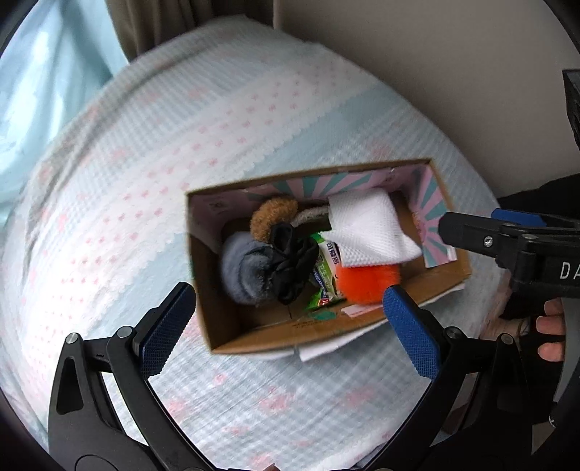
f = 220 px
What's the range from the camera to the black scrunchie at [291, 263]? (Unit: inches)
=> 9.4 inches
Checking: how far is the cardboard box at [366, 328] from my camera right now? (Unit: inches)
=> 7.8 inches
Need depth of the quilted bedspread at [145, 163] from the camera. (Unit: inches)
=> 13.3 inches
Now determine: the point at [322, 102] or the point at [341, 275], which is farther from the camera?
=> the point at [322, 102]
So how far is the point at [237, 194] from the quilted bedspread at [145, 163]? (Unit: inches)
=> 9.5 inches
Between the green packet at [326, 274] and the point at [249, 124], what's closest to the camera?
=> the green packet at [326, 274]
depth of the point at [237, 194]
(Unit: inches)
=> 9.6 inches
